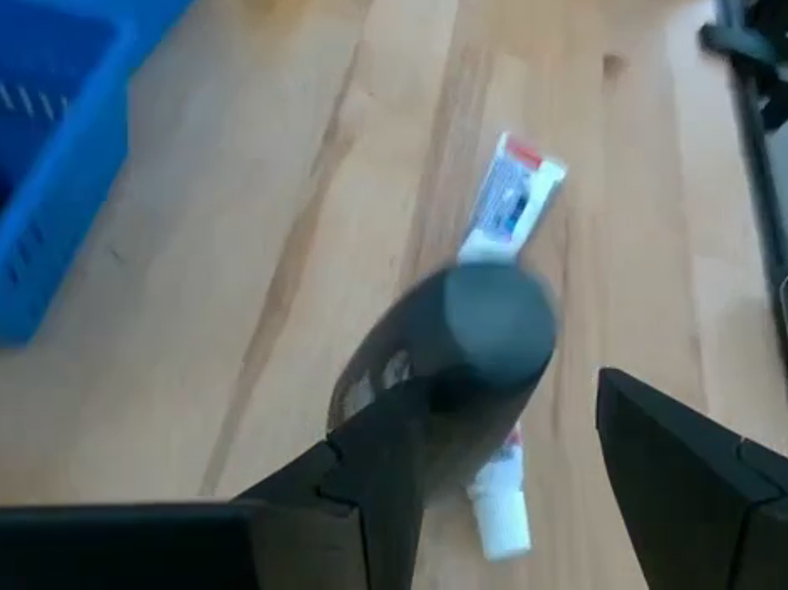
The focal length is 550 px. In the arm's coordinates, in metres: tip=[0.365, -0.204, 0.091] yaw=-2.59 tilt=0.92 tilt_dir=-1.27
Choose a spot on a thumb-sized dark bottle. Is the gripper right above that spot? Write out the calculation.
Thumb-sized dark bottle: at (465, 336)
Where the gripper would land: (510, 388)
Gap right in the image ≈ -0.015 m
Gap up in the image ≈ 0.003 m
Image right, in the arm's axes = (cos(yaw), sin(yaw)) = (cos(-2.59), sin(-2.59)) = (-0.852, -0.524)
Image up, in the arm's axes = (-sin(yaw), cos(yaw)) = (0.524, -0.852)
Move = gap right × image right + gap up × image up = -0.015 × (-0.852, -0.524) + 0.003 × (0.524, -0.852) = (0.014, 0.005) m
New position = tip + move = (0.365, -0.204) + (0.014, 0.005) = (0.379, -0.199) m
Length of the move = √(0.014² + 0.005²) = 0.015 m
Lined up (within 0.02 m)? 0.015 < 0.02, so yes
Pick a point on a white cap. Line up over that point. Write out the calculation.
White cap: at (498, 505)
Where the gripper would land: (510, 388)
Gap right in the image ≈ 0.026 m, after correcting for the viewing angle (in raw pixels, the point is left of the landing spot)
Gap up in the image ≈ -0.010 m
Image right, in the arm's axes = (cos(yaw), sin(yaw)) = (cos(-2.59), sin(-2.59)) = (-0.852, -0.524)
Image up, in the arm's axes = (-sin(yaw), cos(yaw)) = (0.524, -0.852)
Move = gap right × image right + gap up × image up = 0.026 × (-0.852, -0.524) + (-0.010) × (0.524, -0.852) = (-0.027, -0.005) m
New position = tip + move = (0.365, -0.204) + (-0.027, -0.005) = (0.338, -0.209) m
Length of the move = √((-0.027)² + (-0.005)²) = 0.027 m
Lined up to begin with (within 0.02 m)? 0.027 ≥ 0.02, so no
